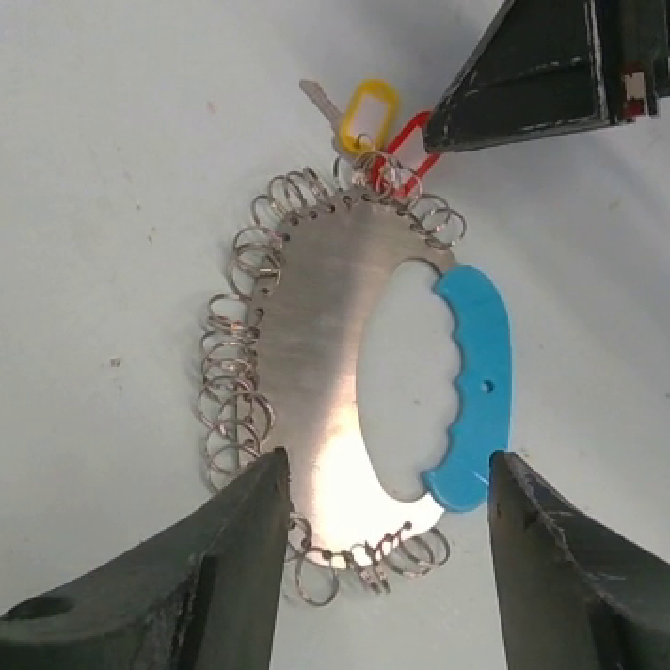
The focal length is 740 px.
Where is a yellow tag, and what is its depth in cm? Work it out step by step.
Pixel: (373, 108)
Edges: (346, 108), (389, 127)
Apparent size = √((389 − 346)² + (127 − 108)²) = 47 px
Real size ≈ 2.4 cm
Distance = focal length × real size / apparent size = 740 × 2.4 / 47 = 37.8 cm
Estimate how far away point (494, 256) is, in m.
0.37
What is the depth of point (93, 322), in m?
0.30
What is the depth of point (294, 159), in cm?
35.1
